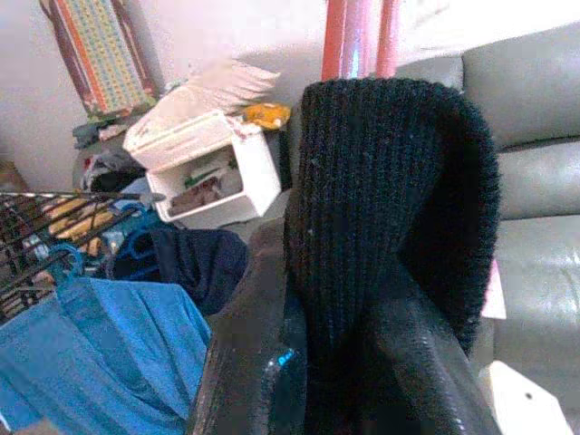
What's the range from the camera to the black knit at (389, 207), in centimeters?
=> It's about 6.0 centimeters away.
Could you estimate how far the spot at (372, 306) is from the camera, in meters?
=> Maybe 0.062 meters.
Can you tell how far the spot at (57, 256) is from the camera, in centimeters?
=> 76.5 centimeters or so.
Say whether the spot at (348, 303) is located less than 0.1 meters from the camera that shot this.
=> yes
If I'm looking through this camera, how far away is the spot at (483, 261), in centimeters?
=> Estimated at 6.9 centimeters.
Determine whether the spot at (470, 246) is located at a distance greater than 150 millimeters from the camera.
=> no
